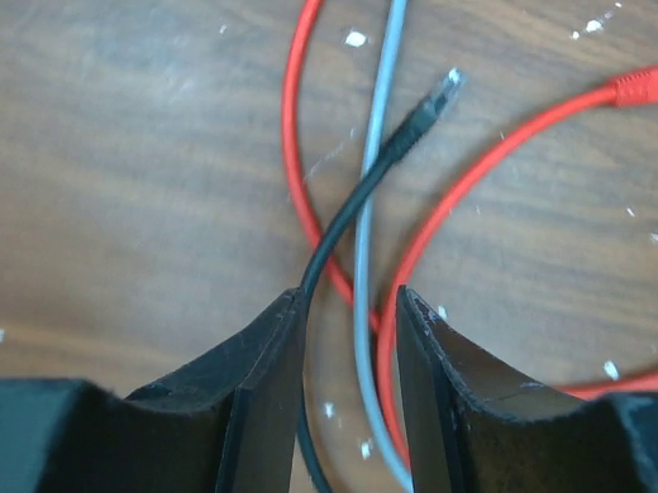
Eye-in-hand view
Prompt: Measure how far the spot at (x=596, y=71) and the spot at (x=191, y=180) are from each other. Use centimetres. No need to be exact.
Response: 17 cm

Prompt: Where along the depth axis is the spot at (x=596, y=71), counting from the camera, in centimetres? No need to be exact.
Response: About 20 cm from the camera.

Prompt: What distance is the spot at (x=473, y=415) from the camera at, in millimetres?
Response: 63 mm or so.

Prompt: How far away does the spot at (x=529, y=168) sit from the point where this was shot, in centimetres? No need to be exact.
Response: Around 20 cm.

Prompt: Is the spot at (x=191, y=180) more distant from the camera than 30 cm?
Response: No.

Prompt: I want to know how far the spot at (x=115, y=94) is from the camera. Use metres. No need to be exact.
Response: Looks like 0.21 m.

